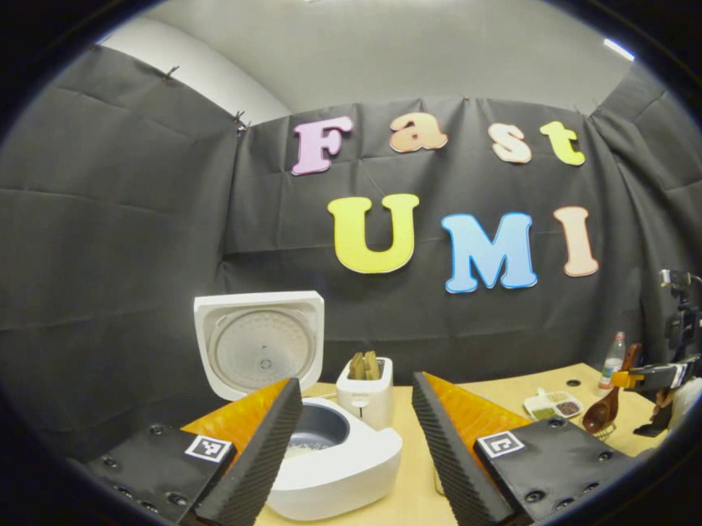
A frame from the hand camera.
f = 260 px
**Question:** Distance, pixel (567, 333) to pixel (434, 195)?
(A) 80.2 centimeters (B) 53.7 centimeters
**Answer:** (A) 80.2 centimeters

**Question:** How far from the camera would you say pixel (360, 261) is?
(A) 172.4 centimeters (B) 96.3 centimeters
**Answer:** (B) 96.3 centimeters

**Question:** how far away is pixel (348, 260) from the camera in this shot
(A) 97.5 centimeters (B) 176.0 centimeters (C) 317.6 centimeters (D) 573.4 centimeters
**Answer:** (A) 97.5 centimeters

**Question:** which one is more distant pixel (251, 355) or pixel (567, 333)
(A) pixel (567, 333) (B) pixel (251, 355)
**Answer:** (A) pixel (567, 333)

**Question:** What depth does the camera see pixel (434, 195) at?
(A) 47.3 centimeters (B) 24.0 centimeters (C) 12.2 centimeters (D) 93.4 centimeters
**Answer:** (D) 93.4 centimeters

**Question:** What's the range from the camera to pixel (513, 216)?
(A) 41.8 centimeters (B) 21.2 centimeters (C) 10.8 centimeters (D) 82.4 centimeters
**Answer:** (D) 82.4 centimeters

**Question:** what is distance of pixel (276, 194) to the camera
(A) 231.0 centimeters (B) 112.0 centimeters (C) 160.8 centimeters (D) 78.0 centimeters
**Answer:** (B) 112.0 centimeters

